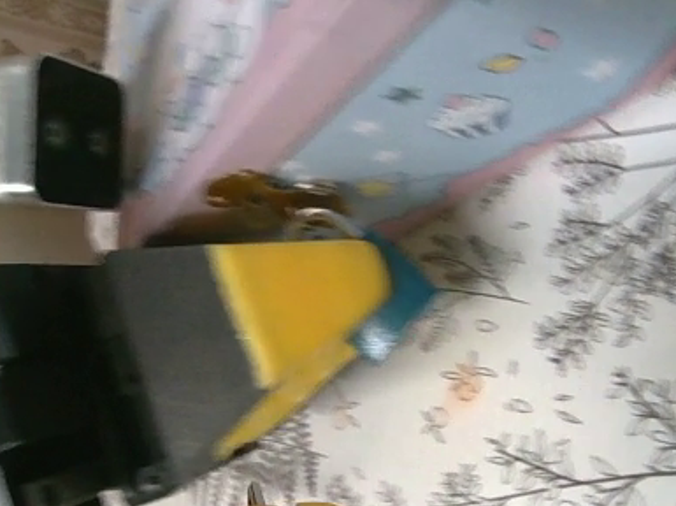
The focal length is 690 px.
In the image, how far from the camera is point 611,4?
131 millimetres

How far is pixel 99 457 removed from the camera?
173 mm

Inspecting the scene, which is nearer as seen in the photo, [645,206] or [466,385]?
[645,206]

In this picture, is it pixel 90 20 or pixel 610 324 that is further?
pixel 90 20

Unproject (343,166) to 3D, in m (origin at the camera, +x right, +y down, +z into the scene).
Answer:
(0.001, -0.020, 0.160)

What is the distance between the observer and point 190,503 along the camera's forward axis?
34.4 cm

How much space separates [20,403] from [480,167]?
0.413ft

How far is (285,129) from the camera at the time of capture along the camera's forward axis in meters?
0.145

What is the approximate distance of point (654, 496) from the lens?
0.137 meters

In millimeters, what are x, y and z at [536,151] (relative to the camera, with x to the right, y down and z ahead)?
(48, -25, 174)

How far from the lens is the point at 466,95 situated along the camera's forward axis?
143 millimetres

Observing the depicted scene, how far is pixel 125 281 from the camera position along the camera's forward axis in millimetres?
165

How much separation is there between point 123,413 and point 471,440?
0.091 metres

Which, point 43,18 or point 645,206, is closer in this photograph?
point 645,206

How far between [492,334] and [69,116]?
13.0 centimetres

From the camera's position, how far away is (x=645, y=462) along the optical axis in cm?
14.0

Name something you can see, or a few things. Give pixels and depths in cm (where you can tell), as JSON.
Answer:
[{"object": "padlock", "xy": [401, 325], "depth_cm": 16.5}, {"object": "key", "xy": [253, 498]}, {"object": "gold latch", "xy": [246, 187], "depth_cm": 16.3}, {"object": "pastel-blue tin", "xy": [499, 14], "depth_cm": 12.3}]
